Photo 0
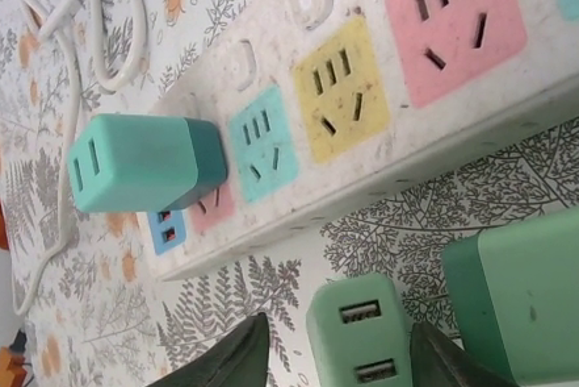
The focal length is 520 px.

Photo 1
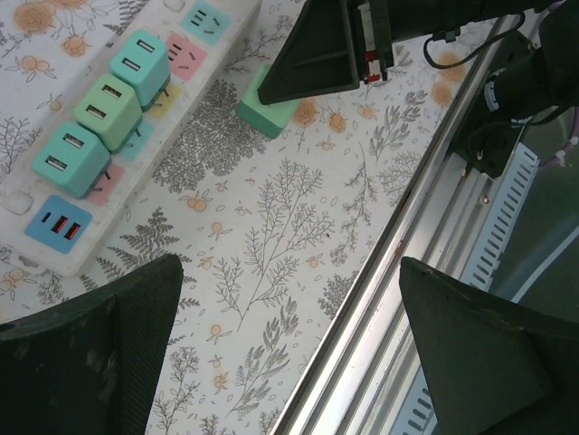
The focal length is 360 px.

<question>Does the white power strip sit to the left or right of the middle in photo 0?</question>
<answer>right</answer>
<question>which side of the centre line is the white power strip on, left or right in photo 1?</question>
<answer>left</answer>
